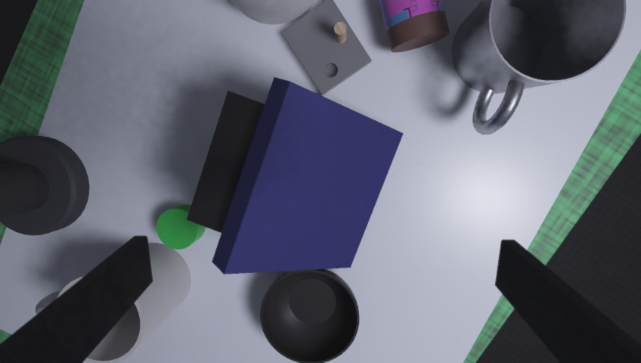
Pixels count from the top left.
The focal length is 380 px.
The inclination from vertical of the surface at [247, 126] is 90 deg.
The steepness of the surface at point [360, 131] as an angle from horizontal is 49 deg.
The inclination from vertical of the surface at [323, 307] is 90 deg.
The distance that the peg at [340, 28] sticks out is 28 millimeters.
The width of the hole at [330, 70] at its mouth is 12 millimeters.
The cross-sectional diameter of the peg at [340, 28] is 9 millimeters.
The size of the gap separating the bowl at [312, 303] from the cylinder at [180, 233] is 77 millimeters.
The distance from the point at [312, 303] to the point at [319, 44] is 229 millimeters.
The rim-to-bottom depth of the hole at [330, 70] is 7 millimeters.
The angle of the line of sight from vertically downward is 8 deg.
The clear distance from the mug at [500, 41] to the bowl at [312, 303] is 159 millimeters.
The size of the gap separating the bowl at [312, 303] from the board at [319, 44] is 146 millimeters.
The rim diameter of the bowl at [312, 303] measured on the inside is 80 millimeters.
